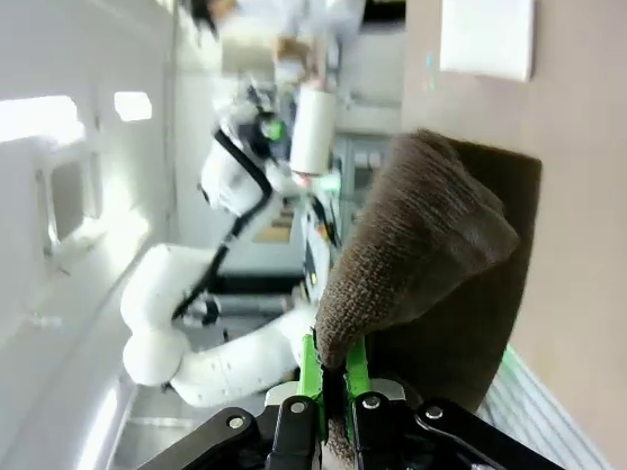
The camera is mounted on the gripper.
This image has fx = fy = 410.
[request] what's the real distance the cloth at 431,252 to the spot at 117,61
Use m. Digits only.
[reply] 4.113
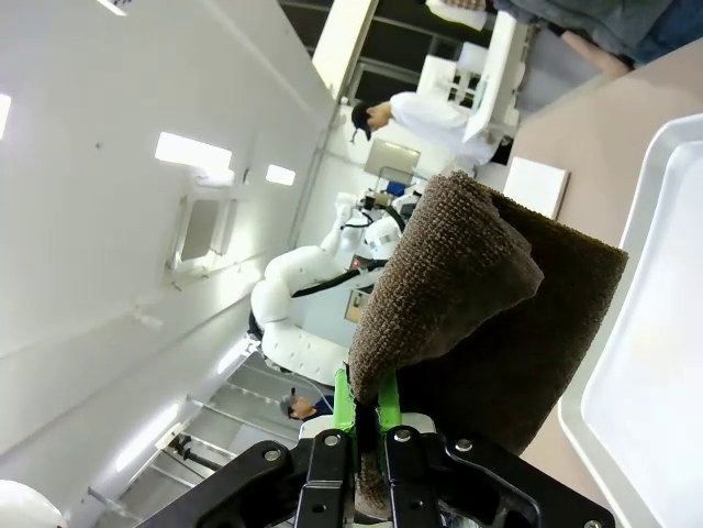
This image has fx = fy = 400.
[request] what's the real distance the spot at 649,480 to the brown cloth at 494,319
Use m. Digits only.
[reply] 0.274
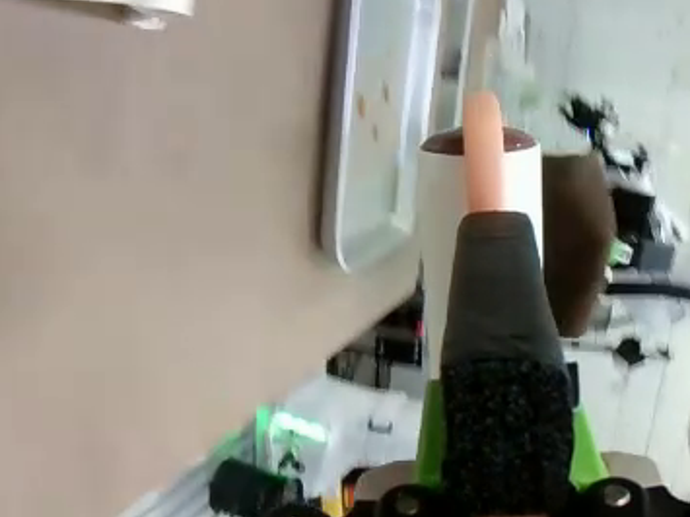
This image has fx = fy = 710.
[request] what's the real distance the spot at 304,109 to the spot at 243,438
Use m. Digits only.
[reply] 0.503
